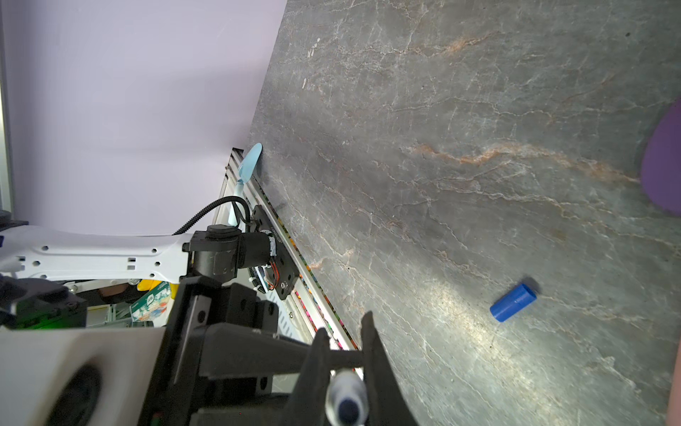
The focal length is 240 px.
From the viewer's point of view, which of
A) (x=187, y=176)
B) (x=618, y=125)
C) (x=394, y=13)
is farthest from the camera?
(x=187, y=176)

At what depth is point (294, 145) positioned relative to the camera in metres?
0.45

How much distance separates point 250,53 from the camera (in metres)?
0.54

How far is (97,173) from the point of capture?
20.61 inches

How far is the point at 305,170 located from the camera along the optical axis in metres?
0.42

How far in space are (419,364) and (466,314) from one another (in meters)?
0.08

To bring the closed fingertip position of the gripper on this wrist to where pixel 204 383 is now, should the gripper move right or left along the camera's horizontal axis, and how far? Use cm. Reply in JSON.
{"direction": "left", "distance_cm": 6.3}

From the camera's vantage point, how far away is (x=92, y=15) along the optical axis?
0.40m

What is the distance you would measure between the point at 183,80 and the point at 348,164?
16.94 inches

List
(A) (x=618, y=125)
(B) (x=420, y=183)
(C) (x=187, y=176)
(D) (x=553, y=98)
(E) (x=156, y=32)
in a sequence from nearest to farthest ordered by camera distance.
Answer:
(A) (x=618, y=125), (D) (x=553, y=98), (B) (x=420, y=183), (E) (x=156, y=32), (C) (x=187, y=176)

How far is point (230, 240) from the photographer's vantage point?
1.265 ft

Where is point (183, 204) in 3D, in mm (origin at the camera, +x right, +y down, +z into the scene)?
(-455, -2, 669)

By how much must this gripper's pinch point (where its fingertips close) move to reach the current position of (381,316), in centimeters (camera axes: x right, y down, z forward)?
(4.6, 7.7, 19.7)

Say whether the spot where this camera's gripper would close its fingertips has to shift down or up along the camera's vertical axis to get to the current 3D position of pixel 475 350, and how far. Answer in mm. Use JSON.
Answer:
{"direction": "down", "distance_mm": 75}

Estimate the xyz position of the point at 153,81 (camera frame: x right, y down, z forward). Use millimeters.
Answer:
(-389, -234, 483)

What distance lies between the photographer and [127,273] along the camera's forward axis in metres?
0.34

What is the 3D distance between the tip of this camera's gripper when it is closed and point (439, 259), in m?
0.18

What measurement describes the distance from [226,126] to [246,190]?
169mm

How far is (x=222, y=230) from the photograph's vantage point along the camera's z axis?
0.39 metres

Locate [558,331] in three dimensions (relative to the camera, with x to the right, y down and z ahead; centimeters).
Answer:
(16.2, 8.9, 18.1)

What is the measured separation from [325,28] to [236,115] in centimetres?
32.1

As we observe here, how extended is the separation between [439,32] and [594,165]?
0.616 feet

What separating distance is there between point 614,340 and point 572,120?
0.486 ft

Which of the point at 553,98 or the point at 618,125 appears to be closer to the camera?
the point at 618,125

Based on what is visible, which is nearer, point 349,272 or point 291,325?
point 349,272

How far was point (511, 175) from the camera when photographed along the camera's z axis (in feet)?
0.68
